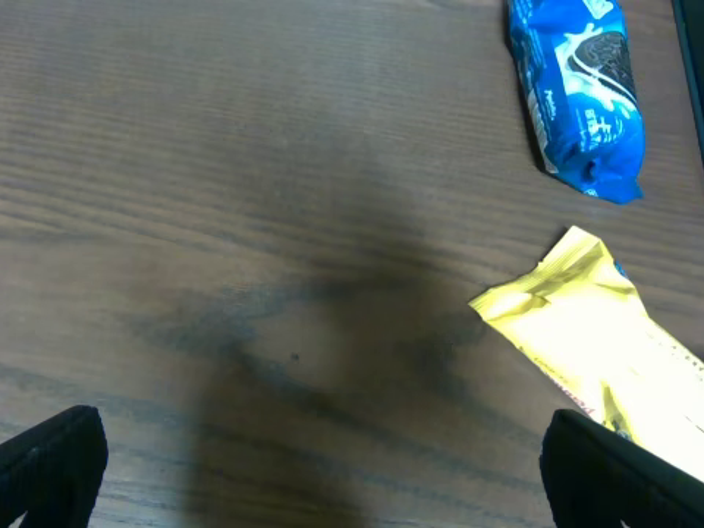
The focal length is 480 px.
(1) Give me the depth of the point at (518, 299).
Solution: ~207 millimetres.
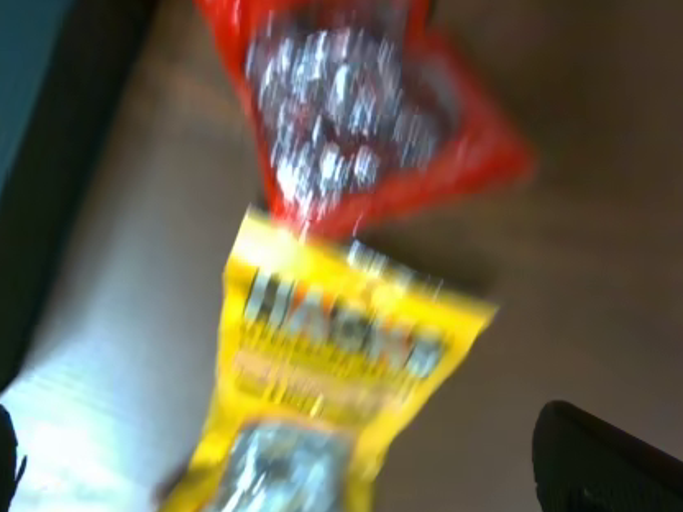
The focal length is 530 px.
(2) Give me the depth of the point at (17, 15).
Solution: ~211 millimetres.
